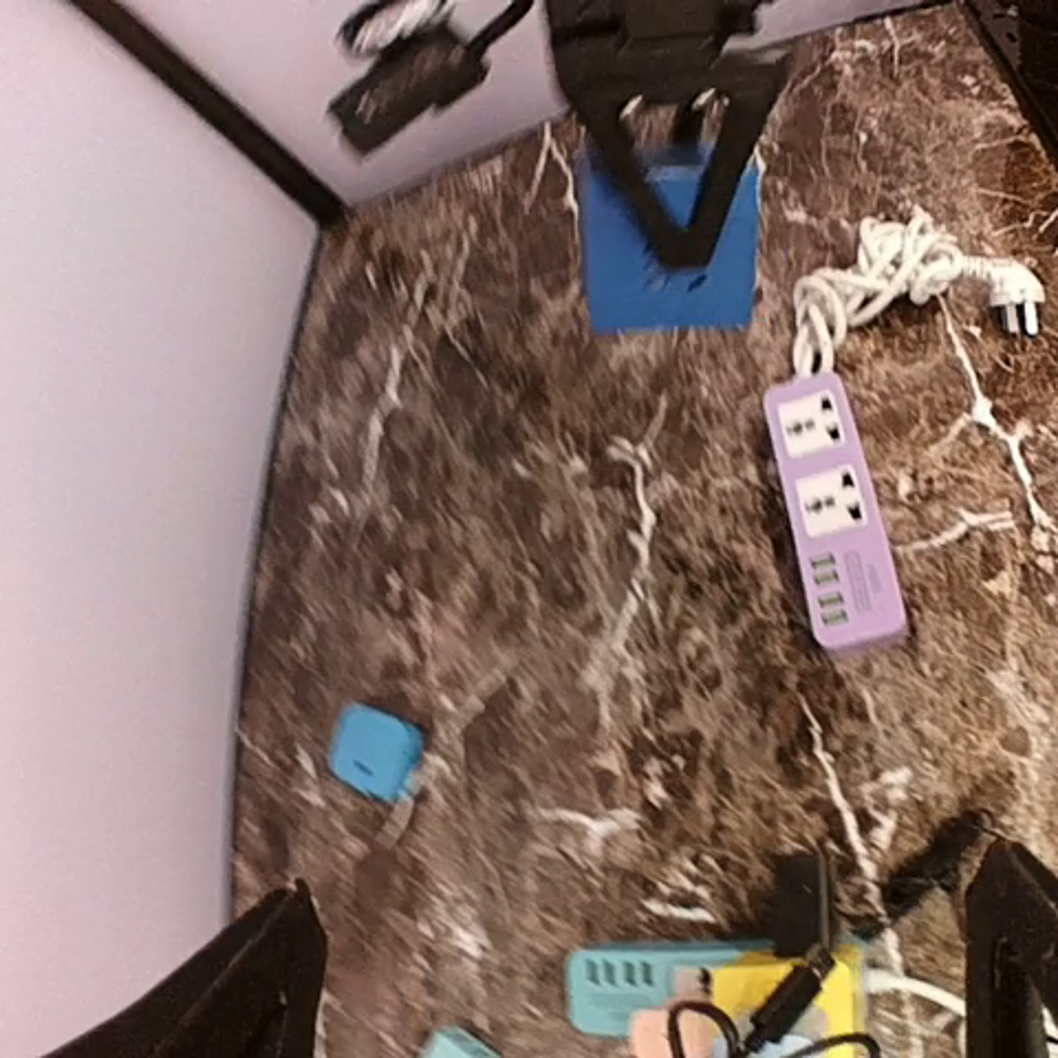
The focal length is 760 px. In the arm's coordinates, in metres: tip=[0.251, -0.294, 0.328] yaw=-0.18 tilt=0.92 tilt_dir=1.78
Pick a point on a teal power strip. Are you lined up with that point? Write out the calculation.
Teal power strip: pixel (611, 979)
Spot straight below the gripper: (878, 849)
Offset right in the picture ≈ -0.141 m
Offset up in the picture ≈ -0.064 m
Picture right, in the arm's axes = (cos(yaw), sin(yaw)) = (cos(-0.18), sin(-0.18)) = (0.984, -0.179)
Picture up, in the arm's axes = (-sin(yaw), cos(yaw)) = (0.179, 0.984)
Move = offset right × picture right + offset up × picture up = -0.141 × (0.984, -0.179) + (-0.064) × (0.179, 0.984) = (-0.150, -0.038) m
Target = tip + move = (0.251, -0.294) + (-0.150, -0.038) = (0.101, -0.332) m
Distance to move = √((-0.150)² + (-0.038)²) = 0.155 m
Lined up (within 0.02 m)? 0.155 ≥ 0.02, so no
